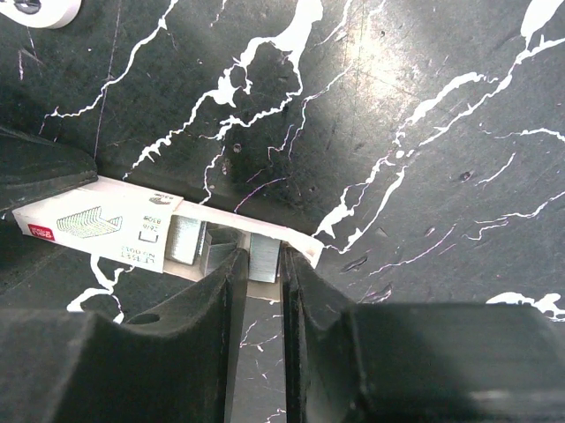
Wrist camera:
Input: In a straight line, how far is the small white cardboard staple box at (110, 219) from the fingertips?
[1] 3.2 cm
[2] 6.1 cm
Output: [2] 6.1 cm
